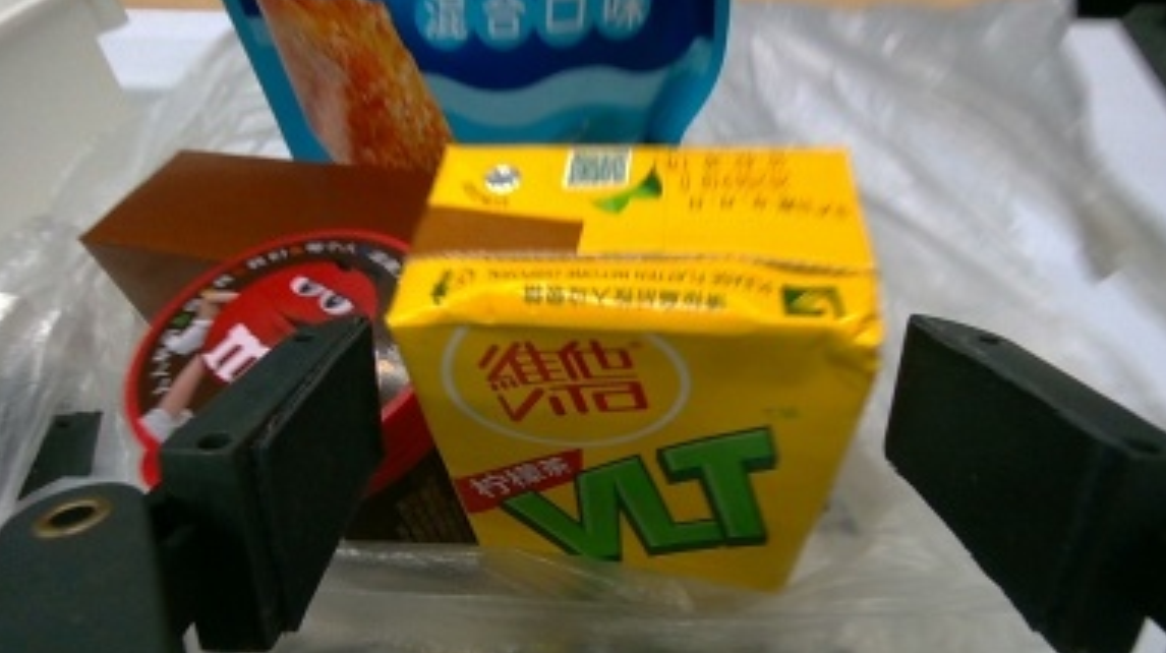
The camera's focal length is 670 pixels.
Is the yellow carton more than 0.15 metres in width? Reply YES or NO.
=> NO.
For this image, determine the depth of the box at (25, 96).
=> 0.260 metres.
